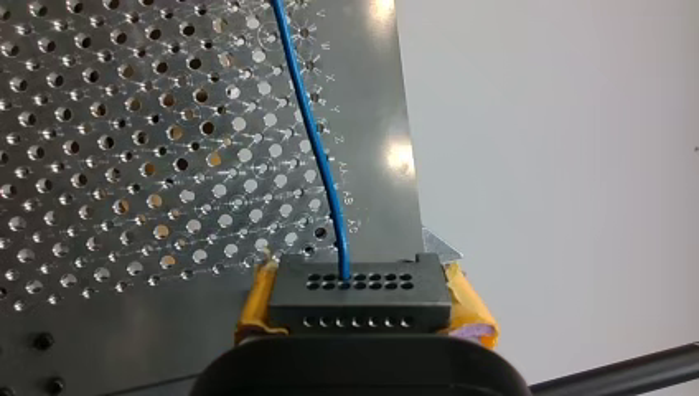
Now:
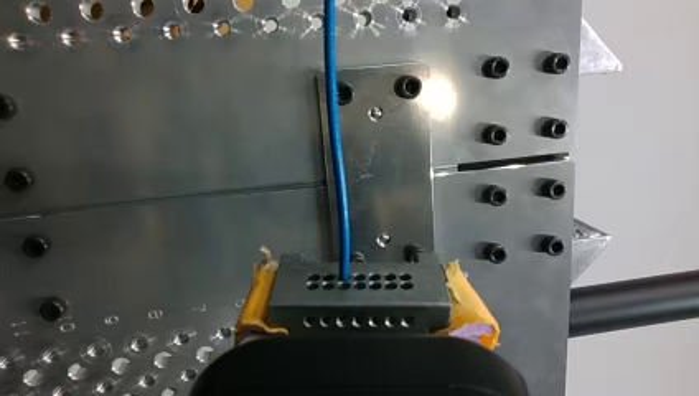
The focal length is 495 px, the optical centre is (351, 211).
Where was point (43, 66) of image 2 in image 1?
[71, 312]
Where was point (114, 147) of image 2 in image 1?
[118, 356]
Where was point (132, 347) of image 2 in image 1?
out of view
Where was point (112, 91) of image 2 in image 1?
[116, 321]
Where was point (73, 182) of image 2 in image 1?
[91, 382]
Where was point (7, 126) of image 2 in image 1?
[47, 351]
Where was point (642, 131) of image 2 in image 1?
[491, 288]
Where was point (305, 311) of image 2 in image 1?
on the gripper
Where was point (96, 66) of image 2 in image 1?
[105, 308]
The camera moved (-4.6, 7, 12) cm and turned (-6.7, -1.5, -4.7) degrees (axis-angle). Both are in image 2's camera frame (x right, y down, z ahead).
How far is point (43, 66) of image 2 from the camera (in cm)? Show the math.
Same point in image 1: (71, 312)
Lens distortion: small
With the camera's turn undone = (71, 312) rotated by (6.7, 1.5, 4.7) degrees = (87, 230)
Parallax in y = 230 - 66 = 164 px
Pixels from centre = 230 - 211 = 19 px
Depth = (focal length × move down - pixels from centre × move ahead) / parallax = (495 × 7 - 19 × 12) / 164 = (3465 - 228) / 164 = 3237 / 164 = 19.7 cm
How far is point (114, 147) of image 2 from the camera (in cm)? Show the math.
Same point in image 1: (118, 356)
Lens distortion: small
With the camera's turn undone = (118, 356) rotated by (6.7, 1.5, 4.7) degrees = (131, 276)
Parallax in y = 276 - 147 = 129 px
Pixels from centre = 276 - 211 = 65 px
Depth = (focal length × move down - pixels from centre × move ahead) / parallax = (495 × 7 - 65 × 12) / 129 = (3465 - 780) / 129 = 2685 / 129 = 20.8 cm
